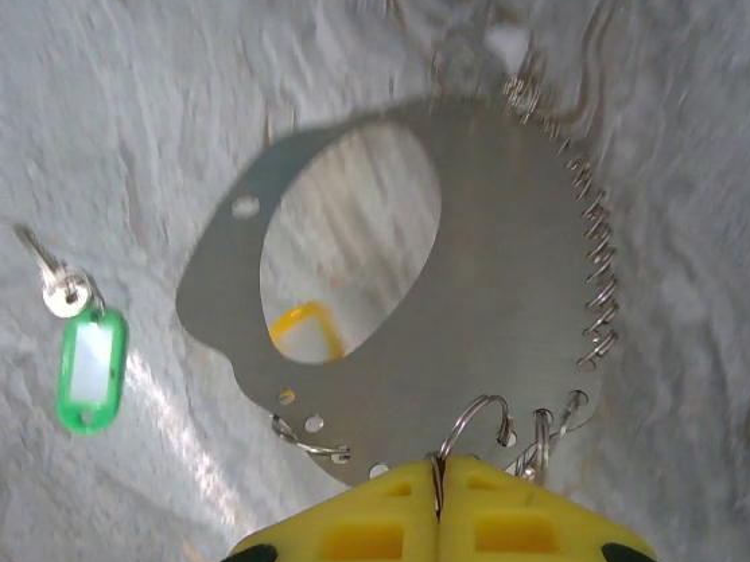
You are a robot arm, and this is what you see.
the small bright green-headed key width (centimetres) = 2.4
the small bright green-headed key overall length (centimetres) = 4.9
